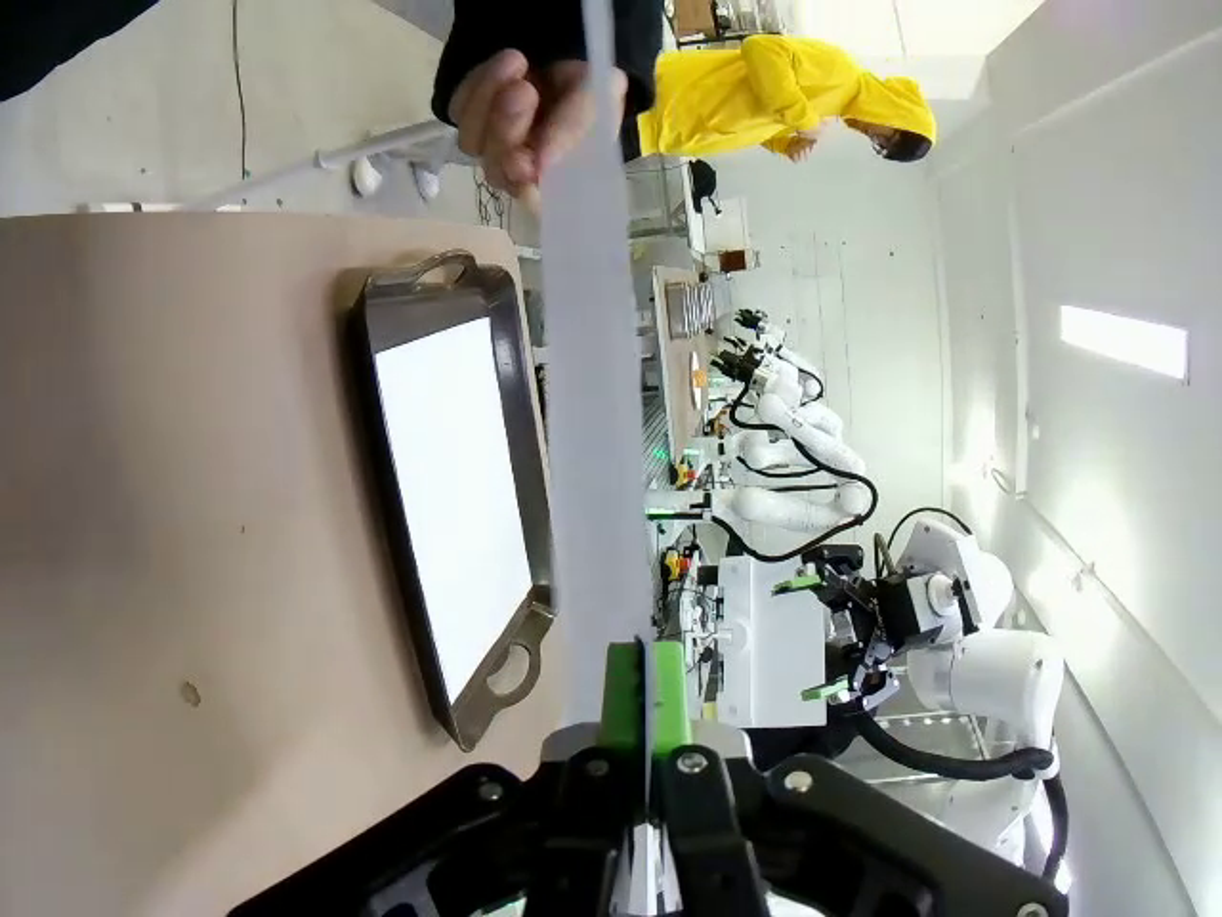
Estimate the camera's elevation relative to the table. about 11.1 inches
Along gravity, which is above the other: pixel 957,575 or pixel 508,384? pixel 957,575
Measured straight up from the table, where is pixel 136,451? about 0.0 inches
